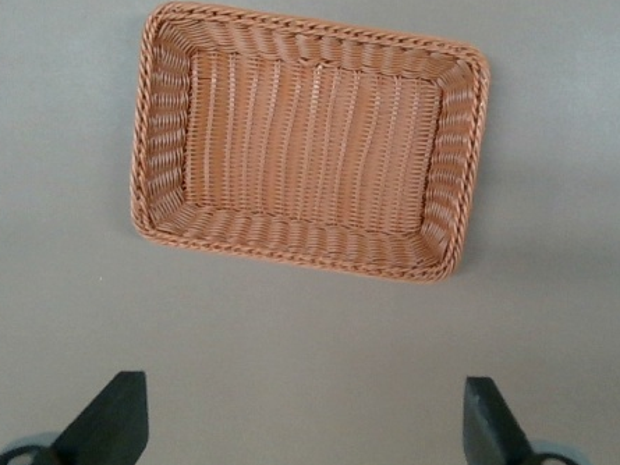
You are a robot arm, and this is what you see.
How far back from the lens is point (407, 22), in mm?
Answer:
About 559 mm.
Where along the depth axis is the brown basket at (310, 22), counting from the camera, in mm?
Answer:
About 514 mm from the camera.
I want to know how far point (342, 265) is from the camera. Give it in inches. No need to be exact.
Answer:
Estimated at 22 in.
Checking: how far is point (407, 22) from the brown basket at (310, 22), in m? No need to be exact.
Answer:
About 0.12 m apart.
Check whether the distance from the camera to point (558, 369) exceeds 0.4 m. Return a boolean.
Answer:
true
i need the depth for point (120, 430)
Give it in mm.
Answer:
Approximately 141 mm.
